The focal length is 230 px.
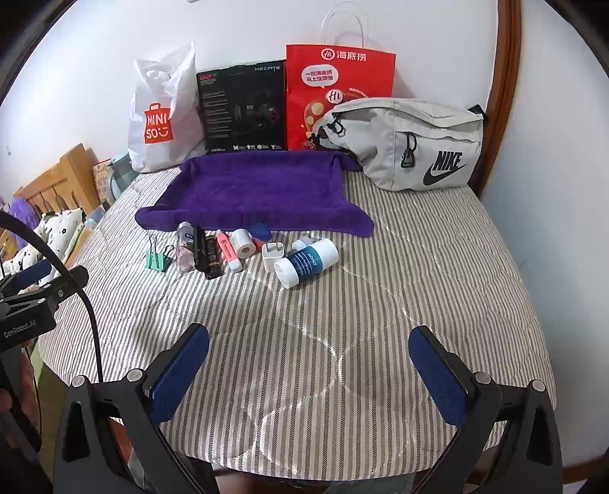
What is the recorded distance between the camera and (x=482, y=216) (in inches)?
15.80

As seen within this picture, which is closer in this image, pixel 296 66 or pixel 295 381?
pixel 295 381

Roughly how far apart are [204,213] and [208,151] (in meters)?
0.315

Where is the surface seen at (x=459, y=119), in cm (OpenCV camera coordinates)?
(32.7, -30.3, 36.5)

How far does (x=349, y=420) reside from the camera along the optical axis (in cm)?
18.6

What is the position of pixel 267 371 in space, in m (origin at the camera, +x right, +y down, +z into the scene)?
(-0.043, 0.117, 0.219)

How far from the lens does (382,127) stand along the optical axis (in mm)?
347

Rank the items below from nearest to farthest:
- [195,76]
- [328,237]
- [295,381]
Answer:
[295,381]
[328,237]
[195,76]

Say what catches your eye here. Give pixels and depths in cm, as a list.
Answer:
- blue-and-white tube [306,262]: 27.3 cm
- white charger plug [272,257]: 28.7 cm
- purple towel [259,190]: 41.9 cm

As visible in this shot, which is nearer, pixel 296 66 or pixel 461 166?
pixel 296 66

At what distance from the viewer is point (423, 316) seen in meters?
0.259

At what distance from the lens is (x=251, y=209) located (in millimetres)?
331

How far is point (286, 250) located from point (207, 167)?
0.308 meters

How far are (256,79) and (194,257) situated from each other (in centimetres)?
40.6

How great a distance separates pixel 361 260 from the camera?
0.318 m

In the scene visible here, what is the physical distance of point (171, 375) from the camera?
6.7 centimetres

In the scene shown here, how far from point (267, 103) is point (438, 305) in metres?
0.517

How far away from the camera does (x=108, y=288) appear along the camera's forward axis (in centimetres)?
27.6
